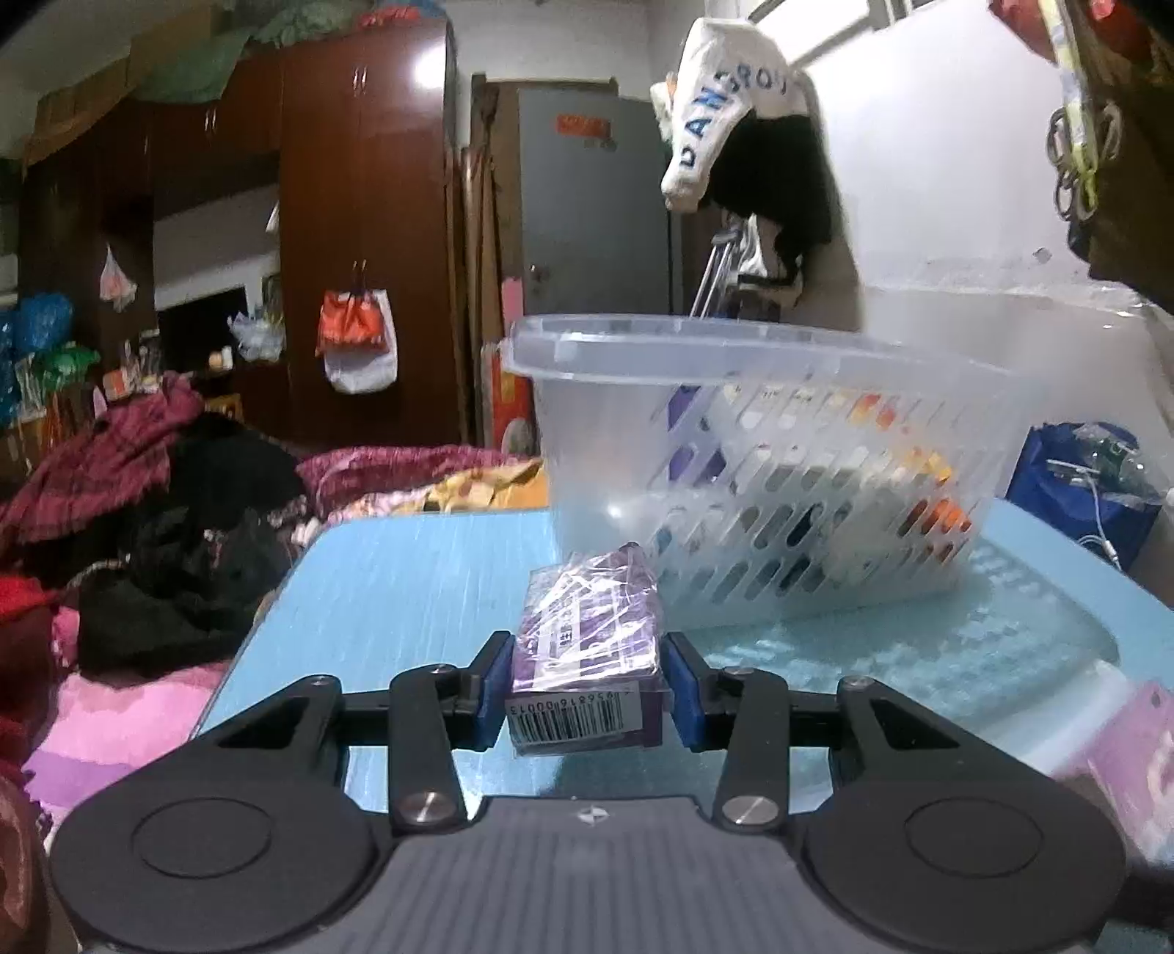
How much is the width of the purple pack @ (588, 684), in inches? 1.4
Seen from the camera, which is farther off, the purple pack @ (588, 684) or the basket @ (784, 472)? basket
